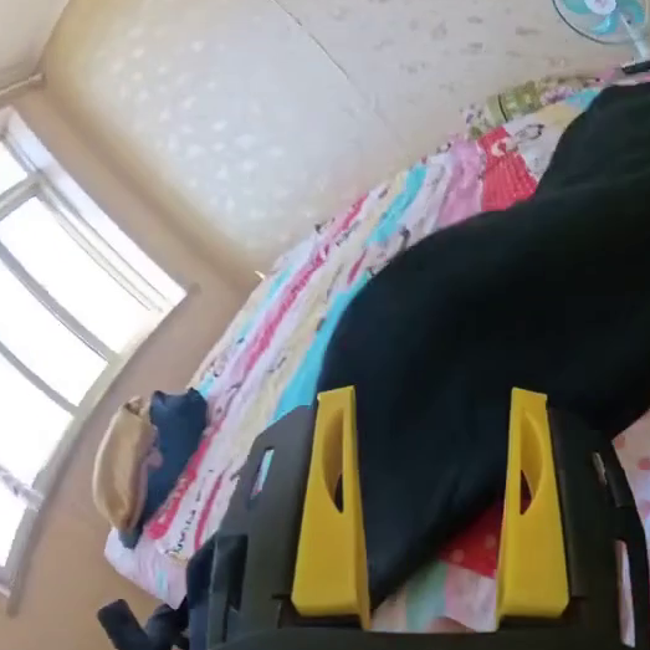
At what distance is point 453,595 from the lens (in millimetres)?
141

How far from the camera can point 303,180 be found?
1812 millimetres

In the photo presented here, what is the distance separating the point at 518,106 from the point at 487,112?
130 mm

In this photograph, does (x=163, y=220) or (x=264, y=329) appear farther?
(x=163, y=220)

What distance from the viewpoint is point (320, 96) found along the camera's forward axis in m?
1.52

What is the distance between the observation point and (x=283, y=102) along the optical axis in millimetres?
1590

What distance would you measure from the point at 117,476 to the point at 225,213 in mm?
1737

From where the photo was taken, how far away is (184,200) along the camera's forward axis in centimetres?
213.1

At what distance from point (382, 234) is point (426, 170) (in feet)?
1.83

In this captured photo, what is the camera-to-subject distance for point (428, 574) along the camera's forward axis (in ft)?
0.53

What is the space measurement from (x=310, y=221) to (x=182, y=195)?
86.7 cm

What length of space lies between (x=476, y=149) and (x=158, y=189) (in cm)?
191.6

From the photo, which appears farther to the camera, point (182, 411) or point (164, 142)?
point (164, 142)

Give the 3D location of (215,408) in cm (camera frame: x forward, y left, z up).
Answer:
(87.1, 28.5, -19.8)

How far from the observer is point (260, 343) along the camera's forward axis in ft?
3.23

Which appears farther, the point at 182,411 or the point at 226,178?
the point at 226,178

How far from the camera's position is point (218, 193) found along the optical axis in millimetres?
2032

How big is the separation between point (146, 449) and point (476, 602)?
740mm

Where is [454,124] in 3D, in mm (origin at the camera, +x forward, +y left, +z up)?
(1376, -504, 916)

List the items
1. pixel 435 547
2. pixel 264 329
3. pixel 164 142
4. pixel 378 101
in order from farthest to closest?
pixel 164 142
pixel 378 101
pixel 264 329
pixel 435 547

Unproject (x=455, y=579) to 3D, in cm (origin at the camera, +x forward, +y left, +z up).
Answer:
(14.6, -6.5, -13.9)

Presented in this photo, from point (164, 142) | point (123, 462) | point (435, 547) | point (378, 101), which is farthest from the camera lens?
point (164, 142)

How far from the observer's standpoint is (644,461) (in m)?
0.11
